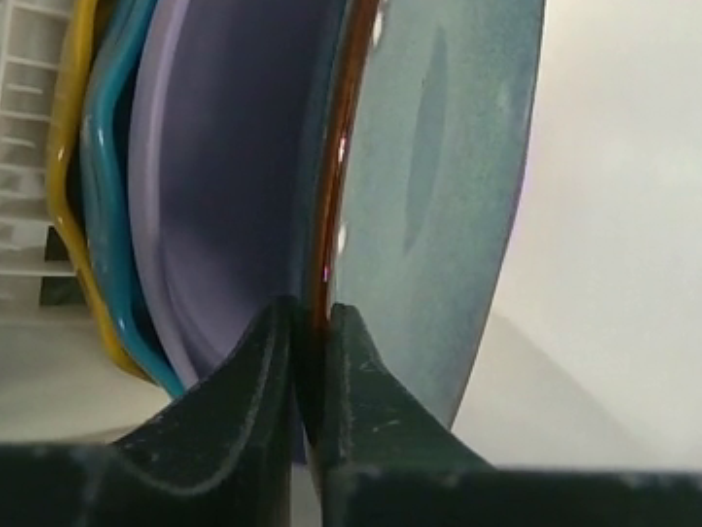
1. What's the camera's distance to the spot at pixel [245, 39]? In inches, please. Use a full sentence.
The distance between the lens and the spot at pixel [245, 39] is 7.5 in.
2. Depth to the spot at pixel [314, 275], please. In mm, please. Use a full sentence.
The distance between the lens and the spot at pixel [314, 275] is 128 mm.
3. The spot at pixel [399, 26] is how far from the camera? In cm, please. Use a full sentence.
Along the camera's viewing axis, the spot at pixel [399, 26] is 16.4 cm out.
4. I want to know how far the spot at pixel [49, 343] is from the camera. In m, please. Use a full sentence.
The spot at pixel [49, 343] sits 0.237 m from the camera.
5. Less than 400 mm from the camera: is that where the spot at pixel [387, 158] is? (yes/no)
yes
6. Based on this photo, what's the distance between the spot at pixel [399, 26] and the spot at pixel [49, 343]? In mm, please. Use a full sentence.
The actual distance between the spot at pixel [399, 26] and the spot at pixel [49, 343] is close to 148 mm.
